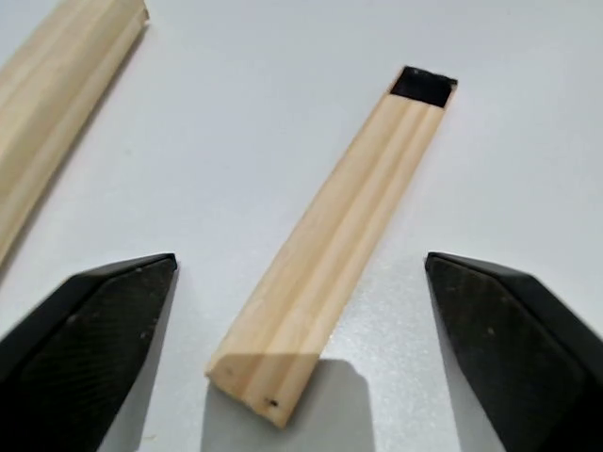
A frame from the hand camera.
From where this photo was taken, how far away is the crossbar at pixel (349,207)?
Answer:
10.2 cm
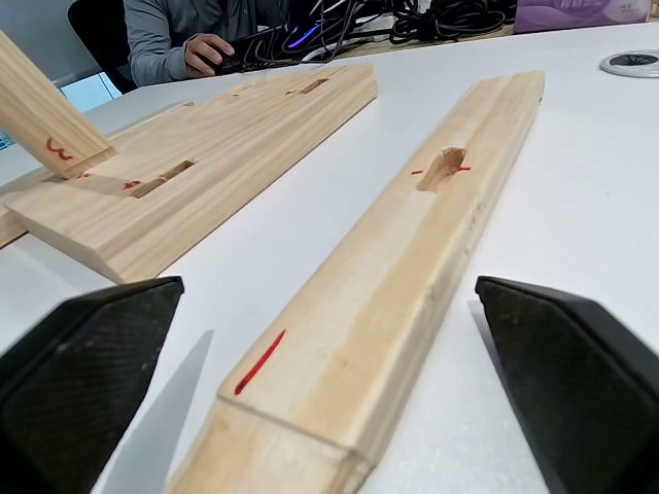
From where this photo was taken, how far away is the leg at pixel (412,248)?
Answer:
9.5 cm
